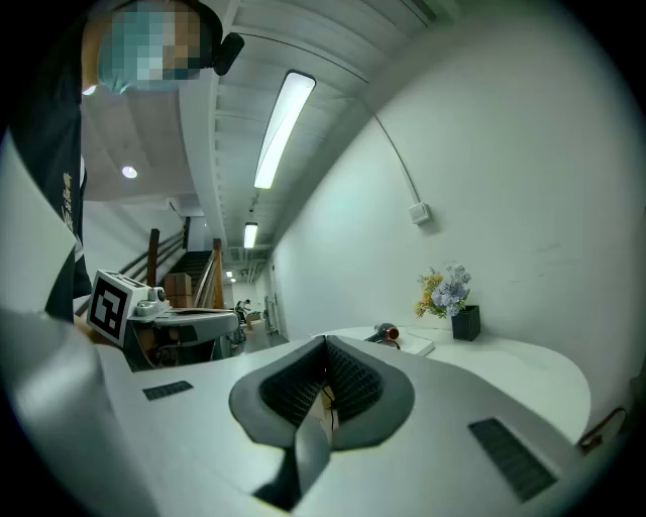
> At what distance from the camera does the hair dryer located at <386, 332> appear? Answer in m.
That's 0.659m.
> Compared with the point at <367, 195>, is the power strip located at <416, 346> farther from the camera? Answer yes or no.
no
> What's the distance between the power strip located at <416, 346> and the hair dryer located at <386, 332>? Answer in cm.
Approximately 17.7cm.
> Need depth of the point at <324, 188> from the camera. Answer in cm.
The point at <324, 188> sits about 160.4cm away.
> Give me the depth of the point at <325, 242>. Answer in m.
1.654m from the camera.
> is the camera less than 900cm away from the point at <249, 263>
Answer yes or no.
yes
